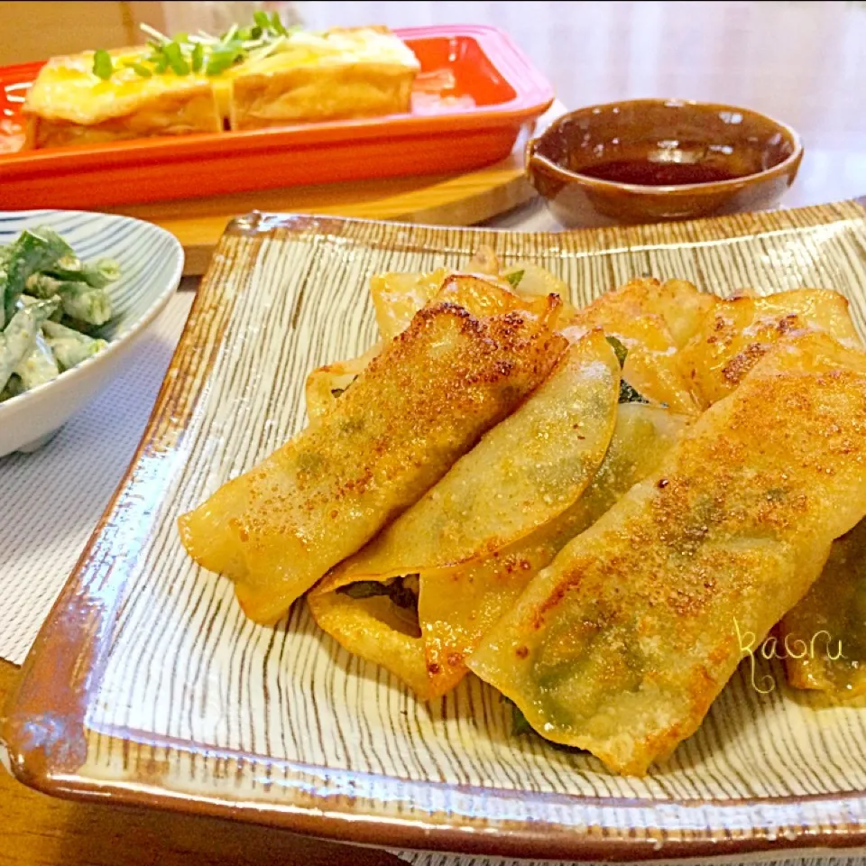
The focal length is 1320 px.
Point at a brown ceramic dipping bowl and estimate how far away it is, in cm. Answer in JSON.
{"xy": [661, 161], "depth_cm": 42.9}
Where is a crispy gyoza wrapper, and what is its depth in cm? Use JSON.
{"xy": [371, 449], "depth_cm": 28.0}
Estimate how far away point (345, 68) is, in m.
0.488
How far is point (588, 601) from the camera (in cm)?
25.6
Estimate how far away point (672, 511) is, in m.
0.259
